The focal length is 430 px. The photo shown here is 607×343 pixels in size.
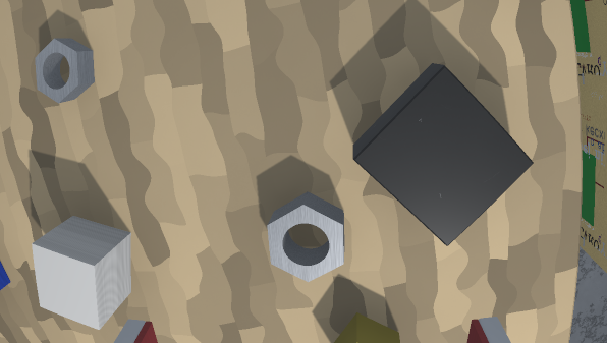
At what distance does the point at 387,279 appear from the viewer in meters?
0.24

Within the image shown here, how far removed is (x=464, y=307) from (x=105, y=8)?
0.907 ft

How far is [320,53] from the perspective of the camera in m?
0.21

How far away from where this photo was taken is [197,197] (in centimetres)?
24.0

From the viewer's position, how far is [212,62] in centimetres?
21.8

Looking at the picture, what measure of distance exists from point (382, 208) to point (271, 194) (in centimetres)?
6.1

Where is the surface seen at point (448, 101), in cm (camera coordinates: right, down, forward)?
(6.3, -3.1, 17.9)

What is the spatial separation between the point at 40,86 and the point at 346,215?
0.19 m

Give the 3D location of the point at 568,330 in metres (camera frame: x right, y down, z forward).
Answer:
(0.179, 0.108, 0.238)

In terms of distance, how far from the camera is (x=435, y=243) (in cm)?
23.2

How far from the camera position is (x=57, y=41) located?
20.6cm

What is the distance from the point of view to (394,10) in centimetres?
20.0

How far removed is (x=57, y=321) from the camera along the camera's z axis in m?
0.28

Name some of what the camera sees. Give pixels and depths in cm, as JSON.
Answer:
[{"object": "box", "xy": [441, 154], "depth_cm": 18.6}, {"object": "nut", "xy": [297, 254], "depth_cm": 23.1}]
